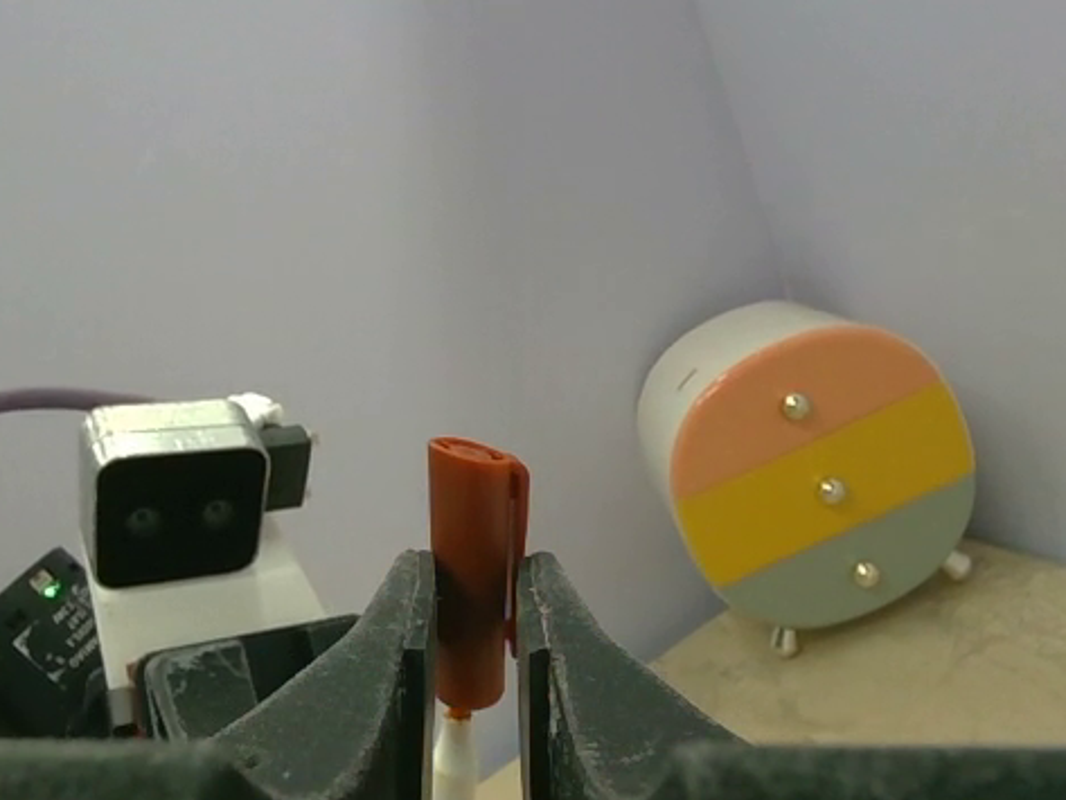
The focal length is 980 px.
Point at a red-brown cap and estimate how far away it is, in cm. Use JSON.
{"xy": [481, 478], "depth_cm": 13.8}
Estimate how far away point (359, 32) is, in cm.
74.4
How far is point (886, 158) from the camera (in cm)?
75.5
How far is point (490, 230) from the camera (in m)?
0.812
